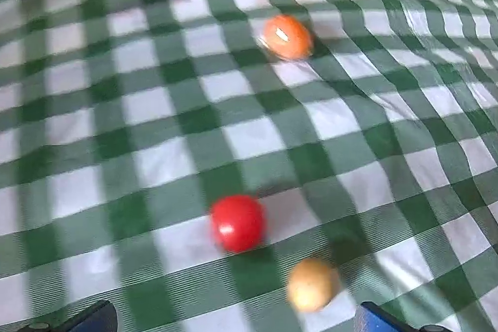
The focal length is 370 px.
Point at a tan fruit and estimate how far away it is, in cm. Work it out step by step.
Pixel: (313, 284)
Edge pixels: (313, 257), (313, 312)
Size in the image = 312 − 257 = 55 px
Real size ≈ 2.9 cm
Depth = focal length × real size / size in the image = 370 × 2.9 / 55 = 19.5 cm
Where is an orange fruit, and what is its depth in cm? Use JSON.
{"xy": [288, 37], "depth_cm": 26.6}
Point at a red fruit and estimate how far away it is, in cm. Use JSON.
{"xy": [237, 223], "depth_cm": 19.3}
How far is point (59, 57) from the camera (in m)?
0.273
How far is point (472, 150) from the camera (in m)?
0.252
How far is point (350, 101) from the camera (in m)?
0.260
